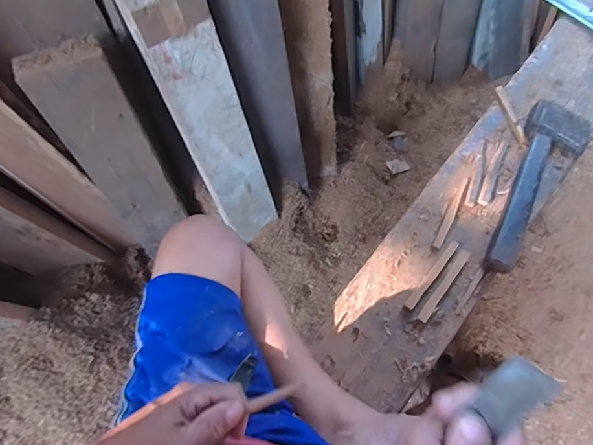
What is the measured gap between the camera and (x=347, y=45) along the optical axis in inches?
42.73

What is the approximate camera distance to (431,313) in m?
0.627

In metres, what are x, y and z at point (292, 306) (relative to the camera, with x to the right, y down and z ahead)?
(-0.008, 0.208, 1.019)

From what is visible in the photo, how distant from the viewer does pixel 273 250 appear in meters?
1.076

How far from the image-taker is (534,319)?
1.183 meters

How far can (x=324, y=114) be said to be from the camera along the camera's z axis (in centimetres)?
104.5

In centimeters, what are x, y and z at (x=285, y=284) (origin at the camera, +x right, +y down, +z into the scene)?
(-2.6, 15.6, 104.5)

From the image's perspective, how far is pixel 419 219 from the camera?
0.686 m

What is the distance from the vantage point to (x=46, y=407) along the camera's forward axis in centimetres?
85.8

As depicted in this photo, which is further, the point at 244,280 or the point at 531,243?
the point at 531,243

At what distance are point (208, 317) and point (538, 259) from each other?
3.649ft

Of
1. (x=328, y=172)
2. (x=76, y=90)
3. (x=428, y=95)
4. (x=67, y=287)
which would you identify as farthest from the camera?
(x=428, y=95)

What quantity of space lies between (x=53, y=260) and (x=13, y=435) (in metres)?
0.362

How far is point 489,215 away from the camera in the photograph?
67.7 centimetres

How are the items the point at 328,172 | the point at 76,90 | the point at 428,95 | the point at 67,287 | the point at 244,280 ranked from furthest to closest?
the point at 428,95 > the point at 328,172 > the point at 67,287 > the point at 76,90 > the point at 244,280

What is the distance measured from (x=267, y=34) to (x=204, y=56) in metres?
0.132

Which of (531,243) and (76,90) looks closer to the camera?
(76,90)

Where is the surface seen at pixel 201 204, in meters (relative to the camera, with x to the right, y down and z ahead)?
(-0.223, -0.044, 0.993)

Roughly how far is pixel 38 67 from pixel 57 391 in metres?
0.623

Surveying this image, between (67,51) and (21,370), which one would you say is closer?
(67,51)

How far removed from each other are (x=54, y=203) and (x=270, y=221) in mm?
472

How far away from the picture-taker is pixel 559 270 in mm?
1215

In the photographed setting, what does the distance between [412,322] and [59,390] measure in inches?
28.36
